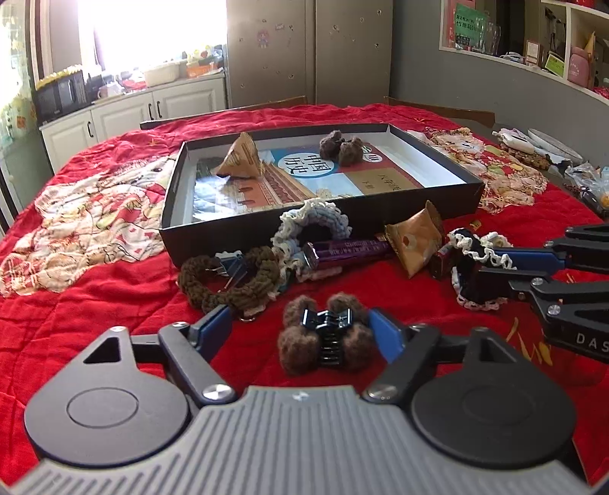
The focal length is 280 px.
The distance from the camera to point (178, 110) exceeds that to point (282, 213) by 130.9cm.
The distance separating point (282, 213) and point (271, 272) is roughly 4.9cm.
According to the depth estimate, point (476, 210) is 28.2cm from the camera.
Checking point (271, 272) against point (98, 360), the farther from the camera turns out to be point (271, 272).
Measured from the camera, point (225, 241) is 21.6cm away.
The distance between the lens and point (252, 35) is 109.9cm.
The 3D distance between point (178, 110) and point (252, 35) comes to 70.4cm.
